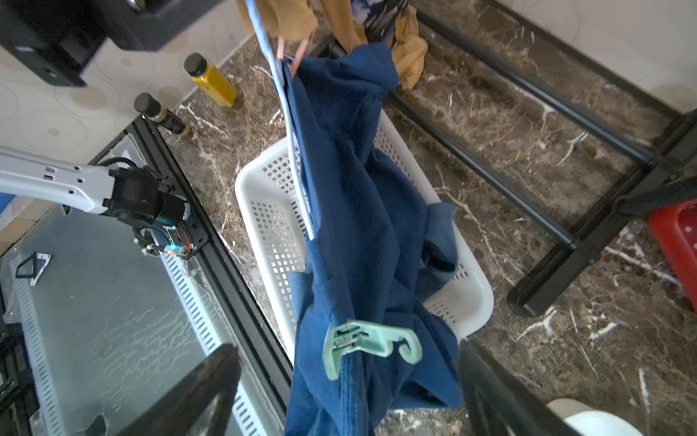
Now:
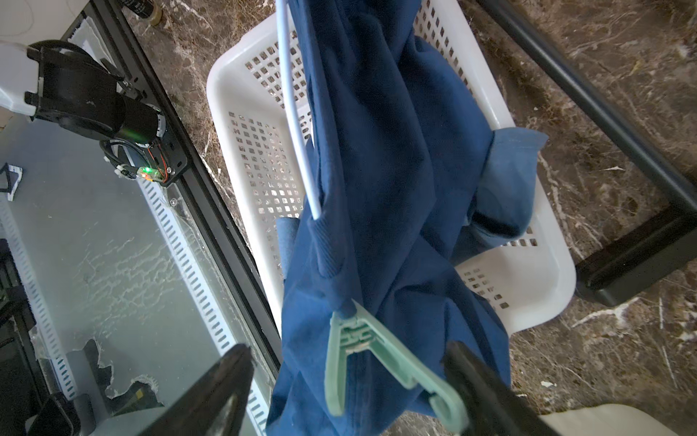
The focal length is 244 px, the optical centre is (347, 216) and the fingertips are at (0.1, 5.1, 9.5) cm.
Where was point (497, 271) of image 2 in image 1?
[451, 300]
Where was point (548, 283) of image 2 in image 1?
[477, 300]
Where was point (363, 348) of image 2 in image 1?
[354, 349]
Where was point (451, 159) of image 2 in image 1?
[405, 224]
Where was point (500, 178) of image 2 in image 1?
[436, 234]
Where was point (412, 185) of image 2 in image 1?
[380, 243]
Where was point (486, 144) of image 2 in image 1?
[426, 214]
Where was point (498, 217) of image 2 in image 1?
[442, 259]
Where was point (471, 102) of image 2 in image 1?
[413, 188]
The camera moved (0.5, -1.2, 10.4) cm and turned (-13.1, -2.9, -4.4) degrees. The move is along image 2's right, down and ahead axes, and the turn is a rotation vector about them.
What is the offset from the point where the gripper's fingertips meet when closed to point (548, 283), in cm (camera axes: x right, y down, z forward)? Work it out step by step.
Match in image 1: (477, 300)
Lens distortion: small
With the camera's turn undone = (477, 300) rotated by (13.1, 2.9, 4.4) degrees = (481, 252)
Shift in x = 481 − 548 = -67 px
Pixels from centre = 481 − 347 = 134 px
Depth = (focal length × move right − pixels from centre × move ahead) ÷ shift = (244 × 0.5 − 134 × 10.4) ÷ (-67) = (122 − 1393.6) ÷ (-67) = -1271.6 ÷ (-67) = 19.0 cm
Right of the camera ≈ 15.7 cm
Down from the camera ≈ 4.9 cm
From the fingertips = (right, down, depth) − fingertips = (15.7, 4.9, 19.0) − (0.1, 5.1, 9.5) = (15.6, -0.2, 9.5) cm
Between the fingers? no
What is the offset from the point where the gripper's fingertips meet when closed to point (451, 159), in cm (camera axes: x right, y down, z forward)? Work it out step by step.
Match in image 1: (405, 224)
Lens distortion: small
With the camera's turn undone = (405, 224) rotated by (13.1, 2.9, 4.4) degrees = (421, 172)
Shift in x = 421 − 451 = -30 px
Pixels from centre = 421 − 347 = 74 px
Depth = (focal length × move right − pixels from centre × move ahead) ÷ shift = (244 × 0.5 − 74 × 10.4) ÷ (-30) = (122 − 769.6) ÷ (-30) = -647.6 ÷ (-30) = 21.6 cm
Right of the camera ≈ 9.2 cm
Down from the camera ≈ -4.7 cm
From the fingertips = (right, down, depth) − fingertips = (9.2, -4.7, 21.6) − (0.1, 5.1, 9.5) = (9.1, -9.8, 12.1) cm
Between the fingers? no
